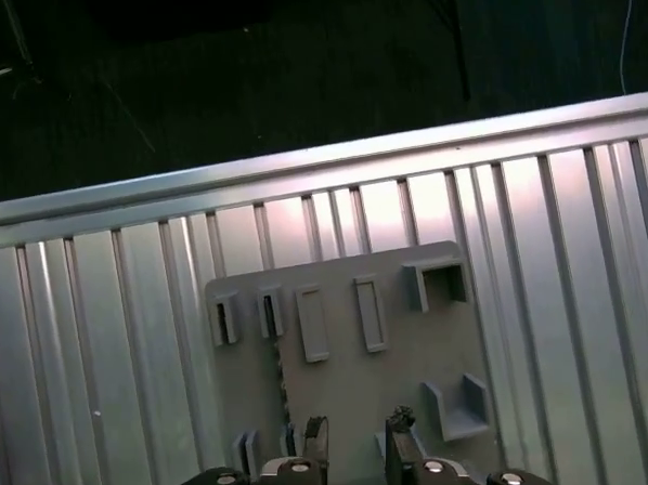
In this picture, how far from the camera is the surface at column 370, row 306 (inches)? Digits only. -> 13.0
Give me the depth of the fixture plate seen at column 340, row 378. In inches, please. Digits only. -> 13.2
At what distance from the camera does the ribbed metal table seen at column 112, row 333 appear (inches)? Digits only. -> 13.6
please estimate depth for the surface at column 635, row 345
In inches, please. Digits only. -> 13.6
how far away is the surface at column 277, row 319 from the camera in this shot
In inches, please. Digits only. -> 12.5
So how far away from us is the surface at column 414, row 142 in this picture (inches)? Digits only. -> 13.9
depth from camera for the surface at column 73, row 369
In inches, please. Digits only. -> 13.5
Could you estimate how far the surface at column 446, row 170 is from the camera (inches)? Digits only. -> 14.0
